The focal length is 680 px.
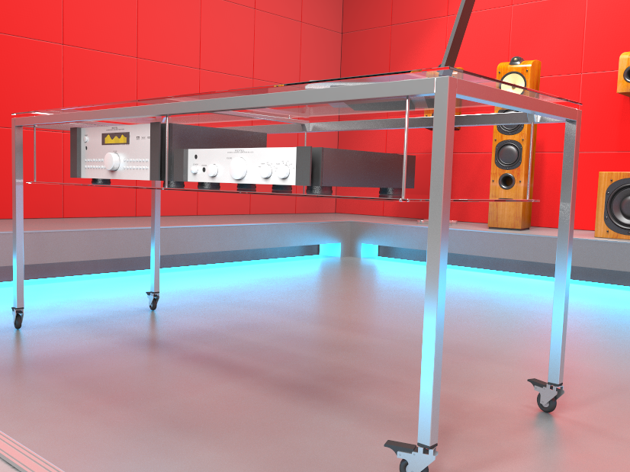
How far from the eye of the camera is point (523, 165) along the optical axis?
412 cm

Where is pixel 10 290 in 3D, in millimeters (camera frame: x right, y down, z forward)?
(-1319, 234, 2880)

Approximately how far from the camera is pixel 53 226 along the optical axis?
3308 millimetres

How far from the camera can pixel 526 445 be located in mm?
1340

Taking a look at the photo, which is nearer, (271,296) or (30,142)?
(271,296)

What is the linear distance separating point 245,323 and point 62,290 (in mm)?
1030

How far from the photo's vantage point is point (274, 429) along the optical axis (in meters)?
1.37

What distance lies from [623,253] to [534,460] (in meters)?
2.56

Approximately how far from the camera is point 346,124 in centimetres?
188

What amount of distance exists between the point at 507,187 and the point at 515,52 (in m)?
1.10

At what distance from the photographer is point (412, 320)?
2543 millimetres

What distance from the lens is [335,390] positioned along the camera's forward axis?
164cm

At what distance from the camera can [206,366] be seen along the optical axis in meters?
1.81

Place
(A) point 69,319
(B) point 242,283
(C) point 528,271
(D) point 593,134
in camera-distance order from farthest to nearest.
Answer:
(D) point 593,134 → (C) point 528,271 → (B) point 242,283 → (A) point 69,319

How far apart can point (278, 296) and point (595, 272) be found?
1.91 meters

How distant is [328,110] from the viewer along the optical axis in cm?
173

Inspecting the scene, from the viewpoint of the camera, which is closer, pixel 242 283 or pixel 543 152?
pixel 242 283

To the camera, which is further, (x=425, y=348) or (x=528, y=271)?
(x=528, y=271)

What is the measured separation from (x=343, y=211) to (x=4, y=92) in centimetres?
292

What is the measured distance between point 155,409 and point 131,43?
128 inches

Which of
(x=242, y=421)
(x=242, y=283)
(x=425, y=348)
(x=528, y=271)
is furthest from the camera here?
(x=528, y=271)

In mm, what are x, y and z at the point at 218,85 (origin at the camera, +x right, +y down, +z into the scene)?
(-677, -1058, 4738)

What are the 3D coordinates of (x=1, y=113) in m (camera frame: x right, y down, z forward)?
(-1.70, -0.67, 3.62)
